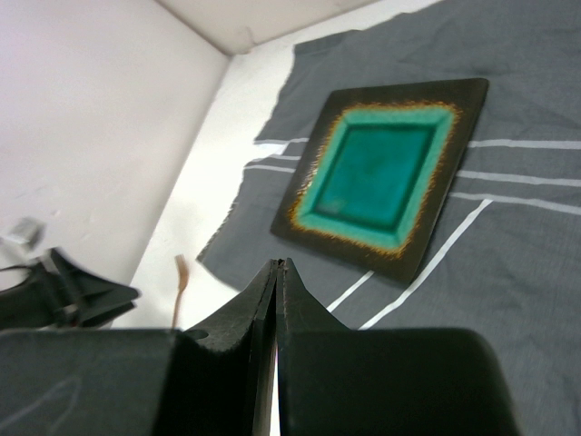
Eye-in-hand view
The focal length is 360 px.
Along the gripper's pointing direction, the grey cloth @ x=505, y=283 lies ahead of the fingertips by 53 mm.
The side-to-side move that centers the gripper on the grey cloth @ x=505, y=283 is 165 mm to the right.
